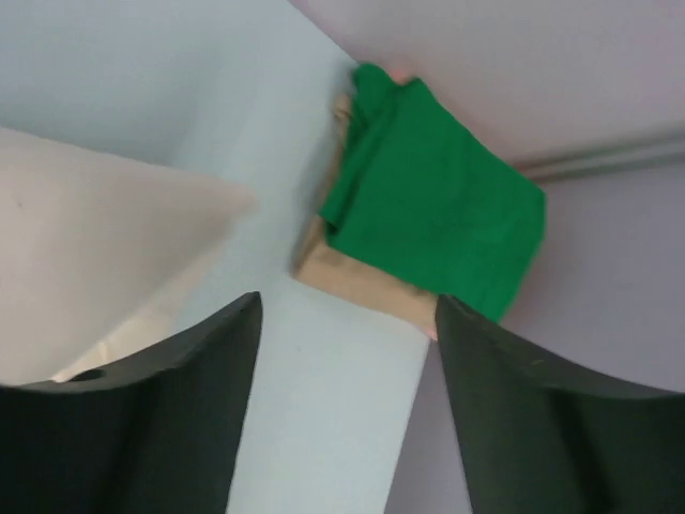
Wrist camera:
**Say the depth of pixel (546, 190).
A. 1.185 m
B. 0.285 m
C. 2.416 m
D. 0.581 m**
D

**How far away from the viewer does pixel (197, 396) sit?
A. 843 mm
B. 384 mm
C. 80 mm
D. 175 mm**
C

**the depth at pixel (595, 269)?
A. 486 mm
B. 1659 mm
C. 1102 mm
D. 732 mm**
A

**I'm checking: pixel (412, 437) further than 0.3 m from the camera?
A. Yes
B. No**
A

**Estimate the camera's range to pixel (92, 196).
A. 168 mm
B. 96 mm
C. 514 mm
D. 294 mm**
D

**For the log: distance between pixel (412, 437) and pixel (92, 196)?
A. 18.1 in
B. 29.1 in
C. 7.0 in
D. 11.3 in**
A

